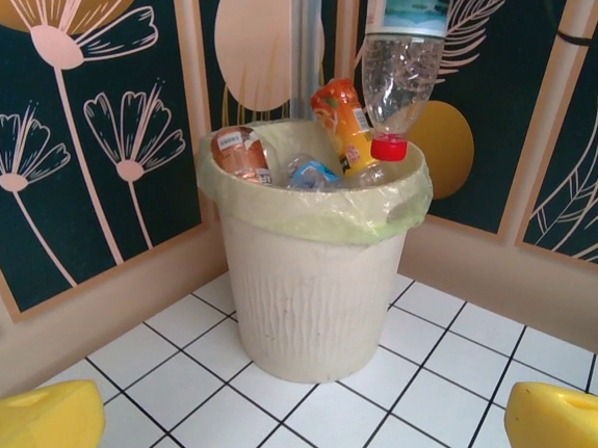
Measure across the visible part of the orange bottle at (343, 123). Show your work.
True size ≈ 12.2 cm
Opposite edges: (327, 83), (361, 168)
Apparent size = √((361 - 327)² + (168 - 83)²) = 92 px
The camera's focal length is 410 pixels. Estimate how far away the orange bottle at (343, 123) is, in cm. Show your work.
Distance = focal length × true size / apparent size = 410 × 12.2 / 92 = 54.4 cm
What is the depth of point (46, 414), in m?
0.074
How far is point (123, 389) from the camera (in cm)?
56.2
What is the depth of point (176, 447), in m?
0.491
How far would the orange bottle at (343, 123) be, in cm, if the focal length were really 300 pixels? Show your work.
Distance = focal length × true size / apparent size = 300 × 12.2 / 92 = 39.8 cm
